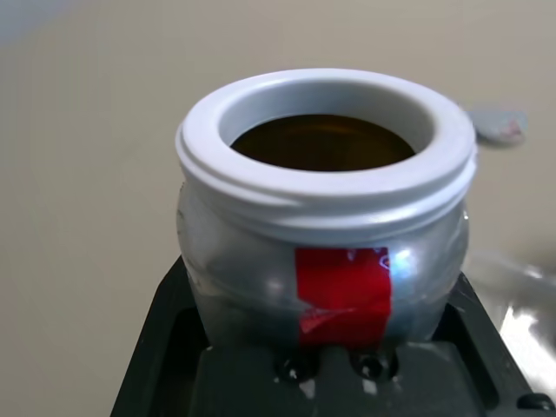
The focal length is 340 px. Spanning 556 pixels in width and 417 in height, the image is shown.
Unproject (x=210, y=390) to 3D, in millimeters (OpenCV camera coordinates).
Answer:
(-12, 30, 56)

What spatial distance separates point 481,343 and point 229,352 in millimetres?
53

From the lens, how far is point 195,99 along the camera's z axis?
0.474 m

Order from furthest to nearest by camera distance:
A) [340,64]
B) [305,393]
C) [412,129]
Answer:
[340,64] → [412,129] → [305,393]

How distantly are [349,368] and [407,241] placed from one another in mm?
25

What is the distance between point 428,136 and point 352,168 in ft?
0.077

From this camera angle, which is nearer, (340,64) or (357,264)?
(357,264)

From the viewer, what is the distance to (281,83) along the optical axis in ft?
0.275

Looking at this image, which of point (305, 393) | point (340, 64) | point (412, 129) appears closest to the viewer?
point (305, 393)

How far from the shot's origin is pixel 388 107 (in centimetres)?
8.2

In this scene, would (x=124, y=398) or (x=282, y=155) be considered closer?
(x=124, y=398)

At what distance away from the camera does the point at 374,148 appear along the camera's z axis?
0.087m

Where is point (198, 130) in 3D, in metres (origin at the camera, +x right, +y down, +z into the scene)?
(-0.016, -0.016, 0.068)

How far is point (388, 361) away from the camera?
61 mm

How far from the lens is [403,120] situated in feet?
0.262

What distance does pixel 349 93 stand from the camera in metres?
0.085

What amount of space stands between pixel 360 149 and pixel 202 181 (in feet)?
0.152

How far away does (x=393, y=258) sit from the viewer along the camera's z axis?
62 millimetres

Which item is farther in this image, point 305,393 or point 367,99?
point 367,99

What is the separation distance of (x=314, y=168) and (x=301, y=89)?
2.1 centimetres

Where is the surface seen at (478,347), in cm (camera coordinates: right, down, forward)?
(4.1, 2.9, 7.1)

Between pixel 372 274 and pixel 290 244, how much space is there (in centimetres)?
1.5

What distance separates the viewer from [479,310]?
0.079m
